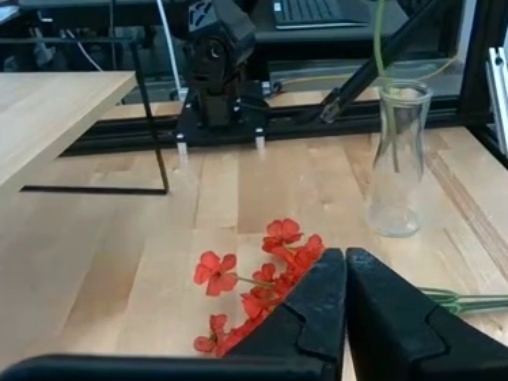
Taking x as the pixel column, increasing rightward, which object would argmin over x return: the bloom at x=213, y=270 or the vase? The bloom.
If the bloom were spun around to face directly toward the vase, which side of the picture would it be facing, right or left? Right.
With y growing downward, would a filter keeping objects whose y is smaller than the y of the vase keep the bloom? No.
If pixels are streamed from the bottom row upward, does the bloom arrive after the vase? No.
